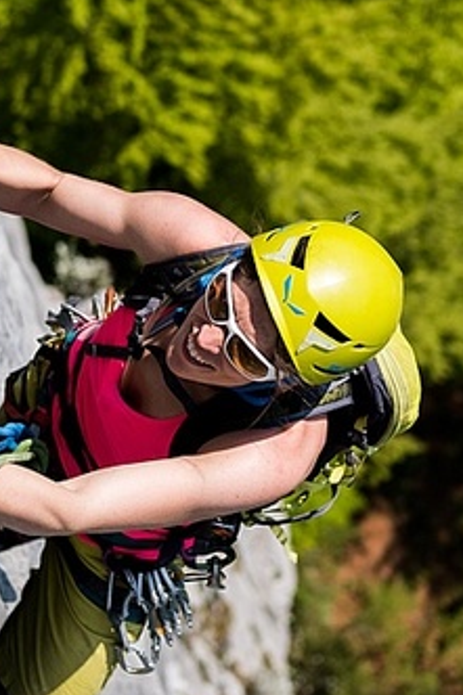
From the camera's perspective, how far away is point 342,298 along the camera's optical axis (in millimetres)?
3831

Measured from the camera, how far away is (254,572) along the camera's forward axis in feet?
37.2

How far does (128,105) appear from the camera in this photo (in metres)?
11.1

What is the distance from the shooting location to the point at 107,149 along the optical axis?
11.8 metres

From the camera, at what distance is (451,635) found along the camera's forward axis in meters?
17.9

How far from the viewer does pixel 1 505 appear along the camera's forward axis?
3.62 meters

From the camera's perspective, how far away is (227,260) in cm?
413

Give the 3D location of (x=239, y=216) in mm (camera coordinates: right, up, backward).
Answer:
(86, 1349, -12781)

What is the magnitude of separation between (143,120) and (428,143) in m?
3.49

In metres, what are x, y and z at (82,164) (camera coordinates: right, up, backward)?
(-1.45, 1.79, -12.07)

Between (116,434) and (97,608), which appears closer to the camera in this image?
(116,434)

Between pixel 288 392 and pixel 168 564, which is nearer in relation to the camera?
pixel 288 392

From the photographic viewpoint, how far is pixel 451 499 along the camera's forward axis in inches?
722

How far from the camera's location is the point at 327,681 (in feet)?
52.4

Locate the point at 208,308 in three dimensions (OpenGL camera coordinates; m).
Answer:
(-0.07, 0.13, -3.99)

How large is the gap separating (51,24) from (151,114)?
1238 mm

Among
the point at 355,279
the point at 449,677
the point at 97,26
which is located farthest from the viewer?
the point at 449,677

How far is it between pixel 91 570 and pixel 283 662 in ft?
22.3

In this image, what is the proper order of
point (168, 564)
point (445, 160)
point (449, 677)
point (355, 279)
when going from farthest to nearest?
1. point (449, 677)
2. point (445, 160)
3. point (168, 564)
4. point (355, 279)

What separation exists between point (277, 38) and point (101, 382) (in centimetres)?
758

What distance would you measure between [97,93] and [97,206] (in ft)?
22.9

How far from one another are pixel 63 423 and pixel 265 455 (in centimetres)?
86

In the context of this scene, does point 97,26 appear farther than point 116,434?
Yes
